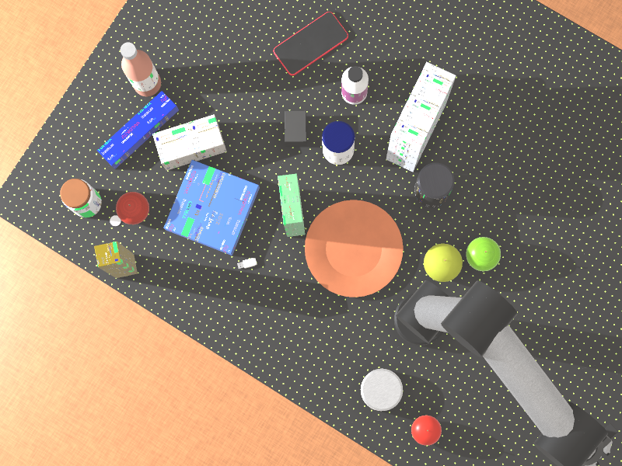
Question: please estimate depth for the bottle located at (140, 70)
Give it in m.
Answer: 2.32 metres

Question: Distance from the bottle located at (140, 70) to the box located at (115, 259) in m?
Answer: 0.39 metres

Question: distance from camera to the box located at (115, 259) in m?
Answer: 2.23 metres

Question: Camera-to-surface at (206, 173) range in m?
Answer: 2.41 metres

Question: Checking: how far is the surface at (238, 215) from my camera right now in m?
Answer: 2.39 metres

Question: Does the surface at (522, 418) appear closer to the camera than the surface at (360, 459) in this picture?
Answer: yes

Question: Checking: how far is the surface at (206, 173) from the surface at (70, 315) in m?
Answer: 0.98 metres

